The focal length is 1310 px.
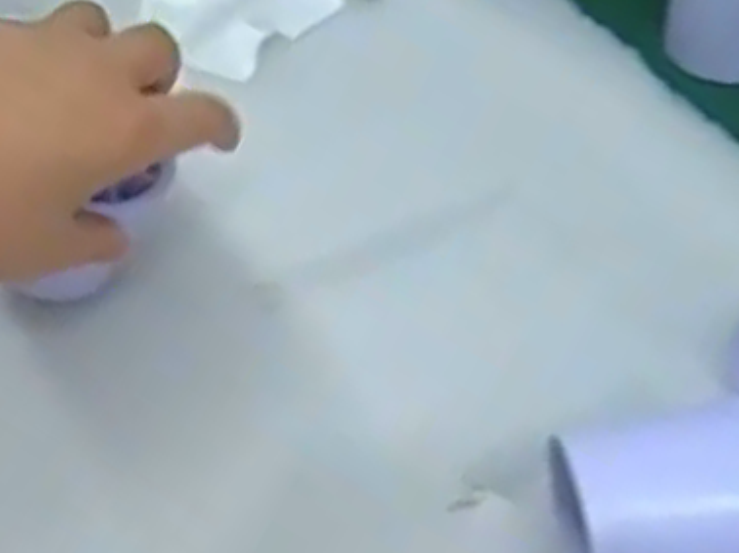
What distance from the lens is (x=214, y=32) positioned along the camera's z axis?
53.7 cm

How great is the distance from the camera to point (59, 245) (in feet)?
1.189

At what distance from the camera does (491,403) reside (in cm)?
41.5

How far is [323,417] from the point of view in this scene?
16.35 inches

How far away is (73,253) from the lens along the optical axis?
0.371 m

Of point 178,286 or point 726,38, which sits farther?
point 726,38

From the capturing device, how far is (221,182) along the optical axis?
0.481 m

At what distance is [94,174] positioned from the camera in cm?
35.2

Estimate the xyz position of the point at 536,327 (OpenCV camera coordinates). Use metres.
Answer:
(0.055, 0.017, 0.435)

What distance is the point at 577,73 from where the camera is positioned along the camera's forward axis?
0.524 metres

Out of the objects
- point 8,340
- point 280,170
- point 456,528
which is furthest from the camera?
point 280,170

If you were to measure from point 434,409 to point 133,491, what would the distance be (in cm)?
9.7

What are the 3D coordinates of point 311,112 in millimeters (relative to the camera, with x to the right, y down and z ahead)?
(-23, -64, 511)

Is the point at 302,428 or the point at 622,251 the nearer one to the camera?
the point at 302,428

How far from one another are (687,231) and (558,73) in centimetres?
9.5

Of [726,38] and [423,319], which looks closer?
[423,319]

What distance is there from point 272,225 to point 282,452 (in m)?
0.094

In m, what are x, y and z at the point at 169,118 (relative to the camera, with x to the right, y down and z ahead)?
(-0.056, -0.044, 0.365)

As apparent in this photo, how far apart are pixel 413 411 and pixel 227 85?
16.8 cm

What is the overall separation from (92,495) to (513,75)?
241 mm

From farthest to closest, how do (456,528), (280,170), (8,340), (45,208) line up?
(280,170)
(8,340)
(456,528)
(45,208)

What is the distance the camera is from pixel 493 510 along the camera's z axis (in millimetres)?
390

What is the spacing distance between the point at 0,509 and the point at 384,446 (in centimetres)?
11.7
